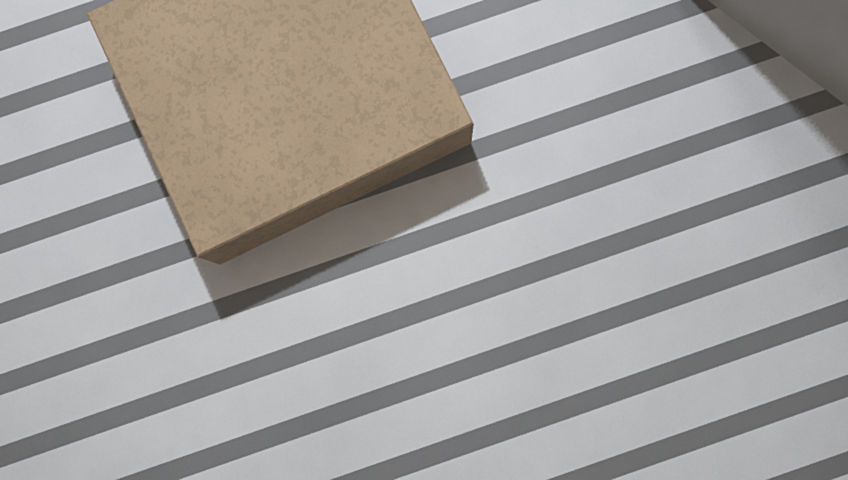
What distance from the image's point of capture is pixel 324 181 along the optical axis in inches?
14.19

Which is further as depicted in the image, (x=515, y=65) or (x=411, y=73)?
(x=515, y=65)

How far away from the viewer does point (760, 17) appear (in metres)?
0.385

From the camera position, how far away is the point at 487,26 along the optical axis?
0.405 meters

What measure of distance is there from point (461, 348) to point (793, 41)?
194mm

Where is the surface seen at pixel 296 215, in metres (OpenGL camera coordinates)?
(-0.053, 0.010, -0.371)

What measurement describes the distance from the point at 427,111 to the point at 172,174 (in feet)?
0.348

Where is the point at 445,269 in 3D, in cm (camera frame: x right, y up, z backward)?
(0.9, -1.3, -39.3)

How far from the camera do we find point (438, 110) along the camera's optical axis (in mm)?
363

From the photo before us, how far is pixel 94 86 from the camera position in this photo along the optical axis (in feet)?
1.332

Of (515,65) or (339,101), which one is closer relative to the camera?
(339,101)

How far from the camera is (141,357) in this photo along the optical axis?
39.2 centimetres

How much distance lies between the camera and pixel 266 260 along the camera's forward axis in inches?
15.56

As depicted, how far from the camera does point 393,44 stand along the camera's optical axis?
36.6cm

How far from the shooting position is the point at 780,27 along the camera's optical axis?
38.1 cm

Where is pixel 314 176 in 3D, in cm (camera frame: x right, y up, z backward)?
(-4.4, 2.6, -36.1)

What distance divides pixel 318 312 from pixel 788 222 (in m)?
0.209

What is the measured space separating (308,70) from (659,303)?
179mm

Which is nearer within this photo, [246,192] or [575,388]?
[246,192]

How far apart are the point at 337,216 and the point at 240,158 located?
2.14 inches

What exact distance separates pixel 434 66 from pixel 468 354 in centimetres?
12.3
